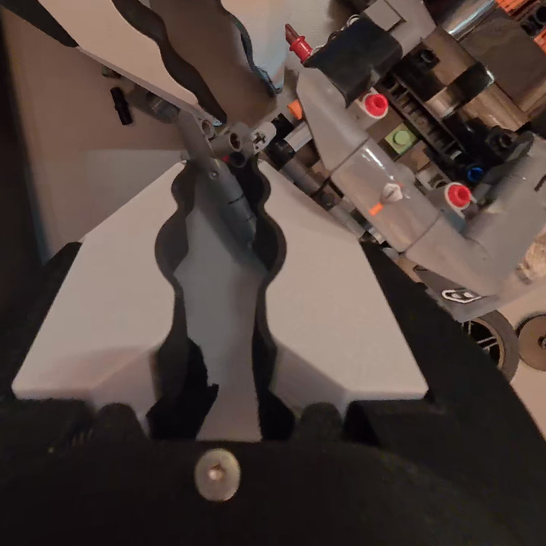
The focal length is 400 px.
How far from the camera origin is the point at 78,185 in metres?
0.165

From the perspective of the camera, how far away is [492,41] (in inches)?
4.68

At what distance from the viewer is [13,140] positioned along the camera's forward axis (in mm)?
150

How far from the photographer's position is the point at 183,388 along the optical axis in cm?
18.8

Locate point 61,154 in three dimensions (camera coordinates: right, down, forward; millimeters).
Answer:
(-96, -55, 161)

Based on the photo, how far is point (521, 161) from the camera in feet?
0.363

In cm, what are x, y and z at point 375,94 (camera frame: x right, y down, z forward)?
(2.6, -4.7, 9.8)

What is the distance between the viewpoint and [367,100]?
9.8cm

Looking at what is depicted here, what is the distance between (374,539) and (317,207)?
0.073 m

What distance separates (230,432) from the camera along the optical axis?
7.73 inches

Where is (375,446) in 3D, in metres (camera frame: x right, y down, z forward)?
(0.014, 0.024, 0.065)

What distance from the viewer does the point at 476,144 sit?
126 mm

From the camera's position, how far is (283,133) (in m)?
0.147
